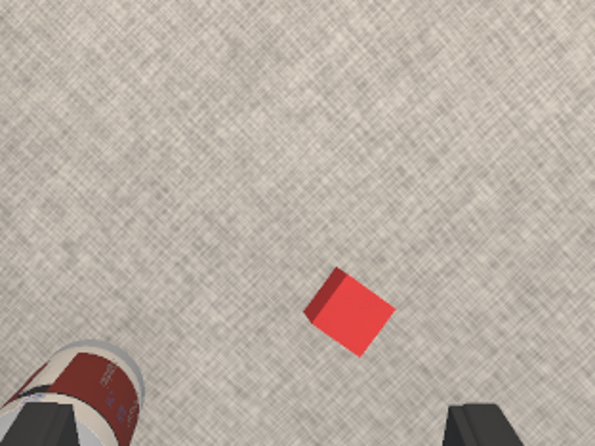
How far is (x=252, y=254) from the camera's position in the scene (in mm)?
335

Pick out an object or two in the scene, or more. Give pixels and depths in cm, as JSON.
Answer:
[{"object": "bottle", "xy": [103, 437], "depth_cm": 23.1}, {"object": "block", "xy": [348, 311], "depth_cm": 31.3}]

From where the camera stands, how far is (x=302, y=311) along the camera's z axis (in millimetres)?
340

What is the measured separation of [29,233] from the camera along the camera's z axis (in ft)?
1.049

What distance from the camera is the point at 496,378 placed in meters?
0.357

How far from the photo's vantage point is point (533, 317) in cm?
35.7
